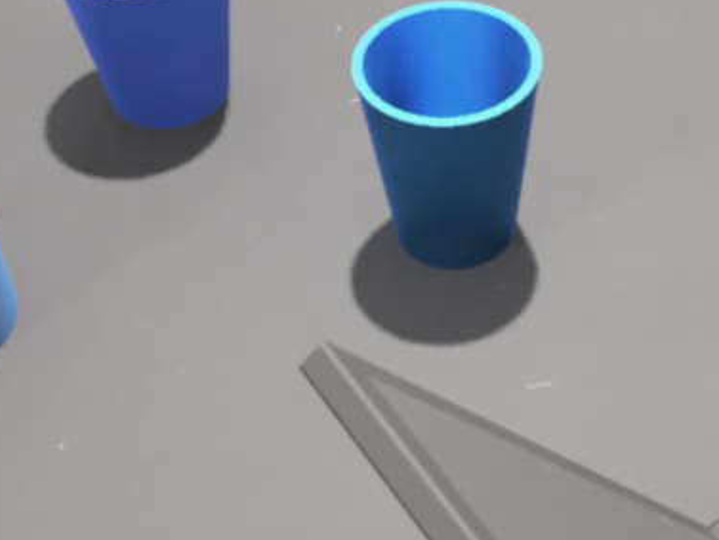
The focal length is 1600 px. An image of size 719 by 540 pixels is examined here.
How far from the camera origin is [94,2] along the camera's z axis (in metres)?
0.605

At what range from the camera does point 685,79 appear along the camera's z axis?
65.6 cm

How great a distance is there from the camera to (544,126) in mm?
643

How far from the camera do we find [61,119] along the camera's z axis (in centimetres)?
66.9
